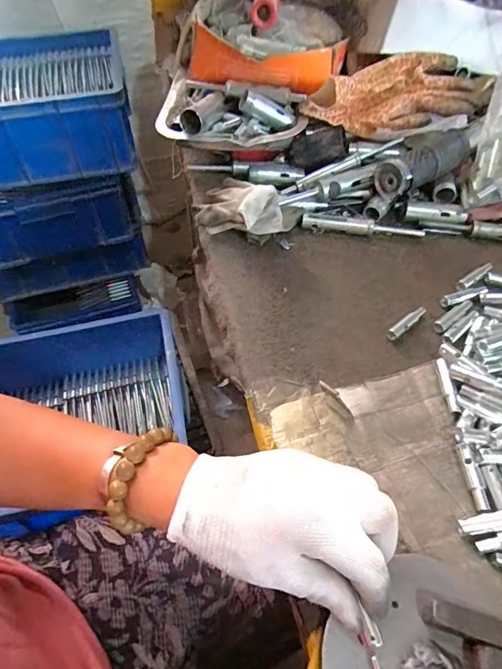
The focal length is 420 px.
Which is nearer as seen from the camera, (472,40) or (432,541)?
(432,541)

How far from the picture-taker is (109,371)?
2.254ft

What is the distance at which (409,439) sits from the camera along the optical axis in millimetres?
345

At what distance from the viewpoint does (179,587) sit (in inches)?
15.67

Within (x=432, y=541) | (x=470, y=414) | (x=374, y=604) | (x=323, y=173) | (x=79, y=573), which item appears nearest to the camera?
(x=374, y=604)

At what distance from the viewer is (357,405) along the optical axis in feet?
1.174

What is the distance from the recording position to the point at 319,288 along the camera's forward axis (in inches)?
17.82

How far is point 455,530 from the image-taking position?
30.2cm

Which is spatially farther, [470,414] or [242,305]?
[242,305]

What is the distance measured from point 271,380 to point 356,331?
0.109 metres

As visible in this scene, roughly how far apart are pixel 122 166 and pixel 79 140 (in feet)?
0.276

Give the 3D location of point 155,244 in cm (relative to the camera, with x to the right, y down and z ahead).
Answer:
(-33.2, -30.5, 144.8)

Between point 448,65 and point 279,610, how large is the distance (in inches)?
25.00

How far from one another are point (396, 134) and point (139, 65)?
788 mm

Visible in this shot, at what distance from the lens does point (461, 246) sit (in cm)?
48.5

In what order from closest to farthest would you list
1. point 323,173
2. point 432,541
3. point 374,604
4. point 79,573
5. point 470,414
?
point 374,604
point 432,541
point 470,414
point 79,573
point 323,173

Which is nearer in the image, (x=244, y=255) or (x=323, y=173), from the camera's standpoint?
(x=244, y=255)

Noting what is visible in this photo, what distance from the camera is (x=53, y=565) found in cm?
41.0

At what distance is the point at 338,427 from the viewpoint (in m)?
0.344

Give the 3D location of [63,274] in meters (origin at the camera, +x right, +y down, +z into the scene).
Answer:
(-0.448, -0.140, 0.994)

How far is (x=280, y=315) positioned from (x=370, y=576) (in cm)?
24.6

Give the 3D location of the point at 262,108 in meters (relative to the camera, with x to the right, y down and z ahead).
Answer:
(0.013, -0.262, 0.504)

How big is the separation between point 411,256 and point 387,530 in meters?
0.324
